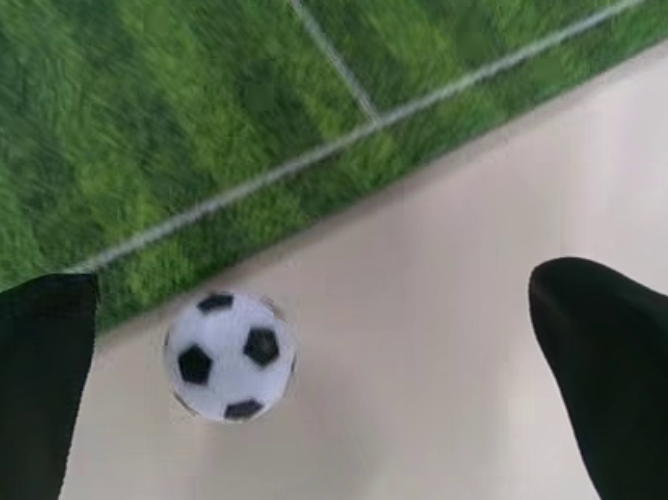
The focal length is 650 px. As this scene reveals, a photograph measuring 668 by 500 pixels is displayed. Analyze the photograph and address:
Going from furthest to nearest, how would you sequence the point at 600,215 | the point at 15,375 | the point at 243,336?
the point at 600,215, the point at 243,336, the point at 15,375

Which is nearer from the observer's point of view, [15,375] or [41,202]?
[15,375]

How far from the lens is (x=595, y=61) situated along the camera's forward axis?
16.3cm

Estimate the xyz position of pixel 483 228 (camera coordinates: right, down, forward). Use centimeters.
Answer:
(3.3, -0.5, 14.6)

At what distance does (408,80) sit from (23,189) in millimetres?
92

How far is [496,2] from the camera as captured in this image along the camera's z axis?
16.6 centimetres

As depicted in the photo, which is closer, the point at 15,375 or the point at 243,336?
the point at 15,375

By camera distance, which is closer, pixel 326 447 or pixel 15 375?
pixel 15 375

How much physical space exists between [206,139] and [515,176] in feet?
0.23

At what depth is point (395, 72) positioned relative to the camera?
0.516 feet

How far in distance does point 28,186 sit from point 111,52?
0.129 feet

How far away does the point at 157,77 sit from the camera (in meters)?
0.15

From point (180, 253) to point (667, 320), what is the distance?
9.2 cm

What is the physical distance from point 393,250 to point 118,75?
0.248 feet

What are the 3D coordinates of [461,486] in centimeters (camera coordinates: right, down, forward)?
(2.5, 4.6, 12.8)

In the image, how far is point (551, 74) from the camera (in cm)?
16.0

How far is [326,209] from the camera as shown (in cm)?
14.4

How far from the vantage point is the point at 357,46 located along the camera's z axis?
159mm

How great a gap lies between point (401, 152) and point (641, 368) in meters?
0.09

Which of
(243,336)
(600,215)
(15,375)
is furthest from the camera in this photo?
(600,215)

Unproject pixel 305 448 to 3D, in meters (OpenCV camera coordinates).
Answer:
(-0.006, 0.039, 0.127)

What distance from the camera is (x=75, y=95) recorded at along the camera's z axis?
0.466 feet

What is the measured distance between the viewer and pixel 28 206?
0.429 ft
